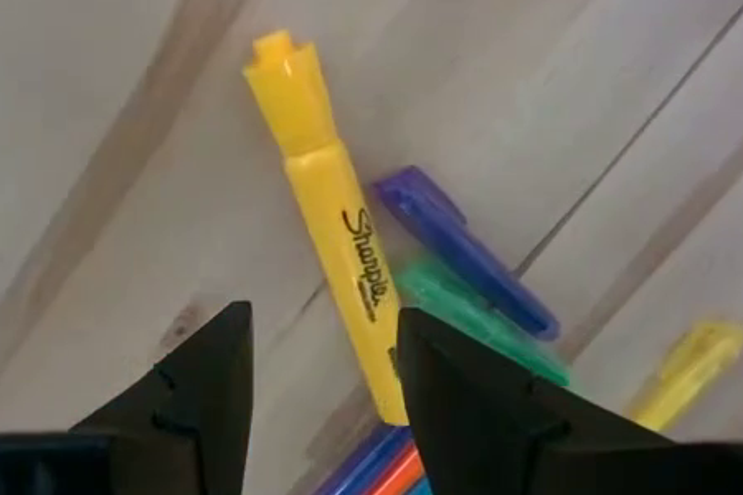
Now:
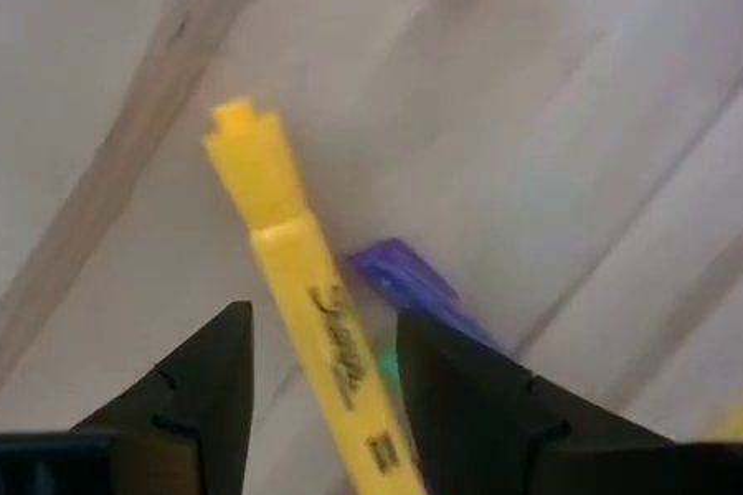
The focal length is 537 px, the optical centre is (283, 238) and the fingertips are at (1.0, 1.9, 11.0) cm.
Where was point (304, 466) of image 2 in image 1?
[324, 376]
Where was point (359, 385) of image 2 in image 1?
[380, 299]
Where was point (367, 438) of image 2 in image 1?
[385, 347]
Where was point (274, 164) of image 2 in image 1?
[309, 94]
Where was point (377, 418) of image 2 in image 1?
[392, 332]
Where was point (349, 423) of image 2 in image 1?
[369, 333]
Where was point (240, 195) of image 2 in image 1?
[276, 125]
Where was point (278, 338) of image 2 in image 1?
[307, 257]
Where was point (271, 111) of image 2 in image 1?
[308, 42]
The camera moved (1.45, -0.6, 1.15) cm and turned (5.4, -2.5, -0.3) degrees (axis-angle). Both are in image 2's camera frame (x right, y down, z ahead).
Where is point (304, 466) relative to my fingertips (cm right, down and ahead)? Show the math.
Match in image 1: (324, 376)
Lens distortion: small
Without the rotation = (324, 376) rotated by (-5.4, 2.5, 0.3) degrees = (348, 432)
Shift in x = 348 - 304 = 44 px
Pixels from centre = 348 - 283 = 65 px
Depth = (focal length * move right - pixels from centre * move ahead) / shift = (537 * 1.45 - 65 * 1.15) / 44 = (778.65 - 74.75) / 44 = 703.9 / 44 = 16.0 cm
Right of the camera = (x - centre x) * depth / focal length = (304 - 283) * 16.0 / 537 = 0.6 cm
Down from the camera = (y - centre y) * depth / focal length = (466 - 238) * 16.0 / 537 = 6.8 cm
From the fingertips = (right, down, depth) - fingertips = (0.6, 6.8, 16.0) - (1.0, 1.9, 11.0) = (-0.4, 4.9, 5.0) cm
Is that point where the fingertips would close? no
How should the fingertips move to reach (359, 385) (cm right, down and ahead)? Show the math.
Match in image 1: (380, 299)
Lens distortion: small
Without the rotation = (380, 299) rotated by (-5.4, 2.5, 0.3) degrees = (406, 352)
Shift in x = 406 - 359 = 47 px
Pixels from centre = 406 - 283 = 123 px
Depth = (focal length * move right - pixels from centre * move ahead) / shift = (537 * 1.45 - 123 * 1.15) / 47 = (778.65 - 141.45) / 47 = 637.2 / 47 = 13.6 cm
Right of the camera = (x - centre x) * depth / focal length = (359 - 283) * 13.6 / 537 = 1.9 cm
Down from the camera = (y - centre y) * depth / focal length = (385 - 238) * 13.6 / 537 = 3.7 cm
From the fingertips = (right, down, depth) - fingertips = (1.9, 3.7, 13.6) - (1.0, 1.9, 11.0) = (0.9, 1.8, 2.6) cm
Is that point where the fingertips would close? no
